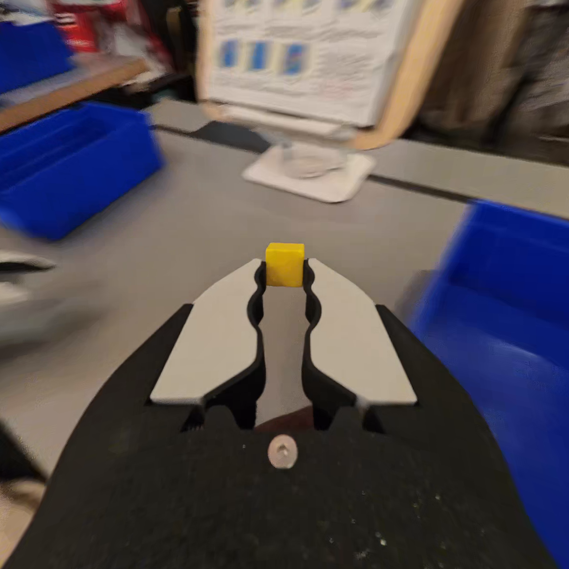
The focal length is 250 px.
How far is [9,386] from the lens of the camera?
29.2cm

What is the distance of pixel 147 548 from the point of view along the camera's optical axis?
0.128 ft

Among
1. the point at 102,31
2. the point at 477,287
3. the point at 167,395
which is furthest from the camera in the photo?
the point at 102,31

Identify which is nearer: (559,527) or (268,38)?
(559,527)

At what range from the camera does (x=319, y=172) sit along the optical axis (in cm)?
48.3

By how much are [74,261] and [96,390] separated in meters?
0.24

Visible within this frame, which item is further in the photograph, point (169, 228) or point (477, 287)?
point (169, 228)

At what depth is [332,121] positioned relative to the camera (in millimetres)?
329

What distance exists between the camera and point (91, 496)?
46 mm

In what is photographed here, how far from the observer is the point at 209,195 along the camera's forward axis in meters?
0.48

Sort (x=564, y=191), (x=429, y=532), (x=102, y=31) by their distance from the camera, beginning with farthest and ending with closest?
(x=102, y=31), (x=564, y=191), (x=429, y=532)

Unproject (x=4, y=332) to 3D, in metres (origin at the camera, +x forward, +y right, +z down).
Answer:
(0.335, -0.375, 0.063)

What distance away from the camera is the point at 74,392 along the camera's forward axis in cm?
28.3

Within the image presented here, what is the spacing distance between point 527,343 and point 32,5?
5.694 feet

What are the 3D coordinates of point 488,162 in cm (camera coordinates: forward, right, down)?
(47.6, 39.8, -23.9)

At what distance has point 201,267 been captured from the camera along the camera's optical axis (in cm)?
37.7

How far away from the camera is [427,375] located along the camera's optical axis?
69 mm

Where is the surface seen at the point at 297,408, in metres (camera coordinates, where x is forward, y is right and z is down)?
(0.257, 0.013, 0.127)

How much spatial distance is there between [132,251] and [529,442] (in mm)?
544

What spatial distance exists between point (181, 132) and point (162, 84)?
2.345 ft

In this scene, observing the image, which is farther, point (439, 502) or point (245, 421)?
point (245, 421)

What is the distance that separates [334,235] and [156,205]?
34.7 cm

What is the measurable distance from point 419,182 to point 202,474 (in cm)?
53.7
